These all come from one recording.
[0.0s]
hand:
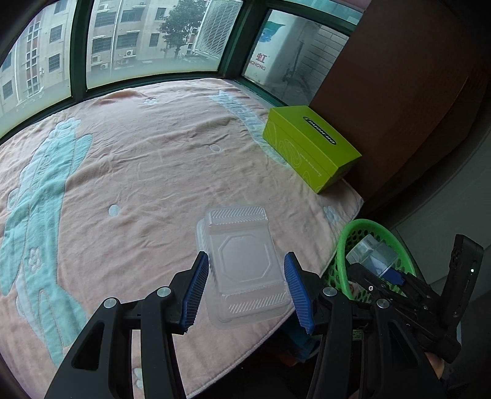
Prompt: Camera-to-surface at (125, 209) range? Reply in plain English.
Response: Relative to the camera, the surface at (125, 209) sits at a depth of 0.238 m.

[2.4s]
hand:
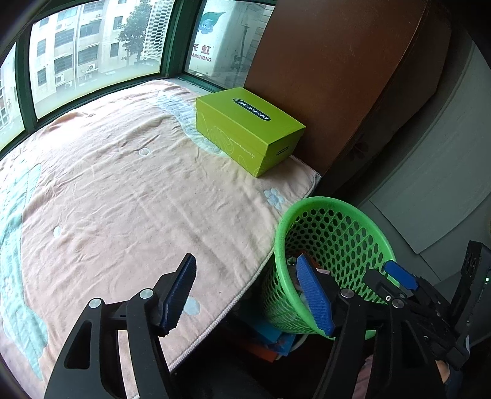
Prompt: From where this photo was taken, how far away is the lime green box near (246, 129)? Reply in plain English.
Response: Looking through the camera, the lime green box near (246, 129) is about 0.312 m away.

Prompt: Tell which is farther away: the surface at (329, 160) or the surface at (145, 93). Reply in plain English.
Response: Of the surface at (329, 160) and the surface at (145, 93), the more distant from the viewpoint is the surface at (145, 93).

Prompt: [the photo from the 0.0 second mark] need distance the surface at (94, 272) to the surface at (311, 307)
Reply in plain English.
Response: The real-world distance between the surface at (94, 272) and the surface at (311, 307) is approximately 0.247 m.

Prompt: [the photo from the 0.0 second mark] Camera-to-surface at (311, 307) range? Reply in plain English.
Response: From where the picture was taken, the surface at (311, 307) is about 0.068 m away.

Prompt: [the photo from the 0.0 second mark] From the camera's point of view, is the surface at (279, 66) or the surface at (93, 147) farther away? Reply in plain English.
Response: As for the surface at (93, 147) and the surface at (279, 66), the farther away is the surface at (279, 66).

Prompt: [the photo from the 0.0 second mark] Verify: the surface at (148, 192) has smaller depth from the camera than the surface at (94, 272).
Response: no

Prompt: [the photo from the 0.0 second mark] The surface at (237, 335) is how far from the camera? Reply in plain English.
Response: The surface at (237, 335) appears at a camera distance of 0.192 m.

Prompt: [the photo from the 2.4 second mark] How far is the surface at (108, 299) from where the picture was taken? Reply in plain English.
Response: The distance between the camera and the surface at (108, 299) comes out to 0.173 m.

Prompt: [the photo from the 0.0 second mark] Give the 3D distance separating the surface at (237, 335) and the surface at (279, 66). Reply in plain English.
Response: Taking depth into account, the surface at (237, 335) and the surface at (279, 66) are 1.115 m apart.

